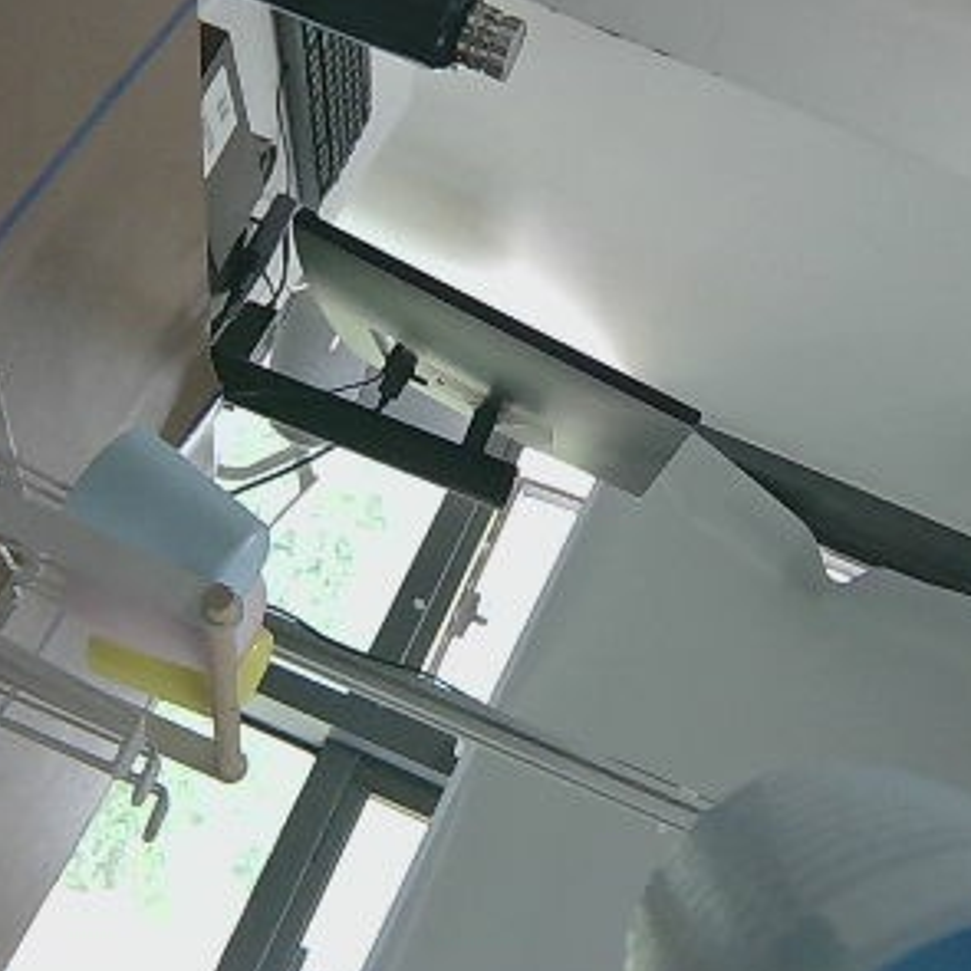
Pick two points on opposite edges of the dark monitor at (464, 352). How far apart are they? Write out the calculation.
Real span ≈ 31.3 cm
Edge pixels: (305, 270), (671, 458)
Span in pixels = √((671 - 305)² + (458 - 270)²) = 411 px
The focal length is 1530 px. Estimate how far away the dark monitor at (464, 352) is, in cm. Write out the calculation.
Distance = focal length × real span / span in pixels = 1530 × 31.3 / 411 = 116.5 cm
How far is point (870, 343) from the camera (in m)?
2.780
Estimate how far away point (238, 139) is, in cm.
110.1
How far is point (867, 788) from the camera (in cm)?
20.8
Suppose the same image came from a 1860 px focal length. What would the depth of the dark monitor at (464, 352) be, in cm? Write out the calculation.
Distance = focal length × real span / span in pixels = 1860 × 31.3 / 411 = 141.6 cm
